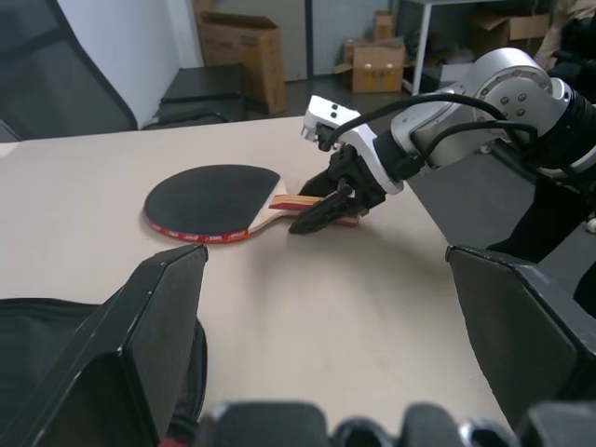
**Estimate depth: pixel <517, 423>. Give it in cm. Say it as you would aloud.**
Seven centimetres.

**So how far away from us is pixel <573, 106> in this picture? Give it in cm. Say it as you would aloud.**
Twenty-eight centimetres.

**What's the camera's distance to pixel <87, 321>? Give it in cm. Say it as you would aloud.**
Six centimetres.

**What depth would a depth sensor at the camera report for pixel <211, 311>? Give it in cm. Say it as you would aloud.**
Thirty-one centimetres.

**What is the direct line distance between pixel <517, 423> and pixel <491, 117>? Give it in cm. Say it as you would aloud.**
Twenty-seven centimetres.

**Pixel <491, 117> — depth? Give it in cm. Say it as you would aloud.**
Twenty-eight centimetres.

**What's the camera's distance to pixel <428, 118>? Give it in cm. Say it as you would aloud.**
Thirty centimetres.

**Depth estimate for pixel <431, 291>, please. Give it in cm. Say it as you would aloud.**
Thirty-one centimetres.

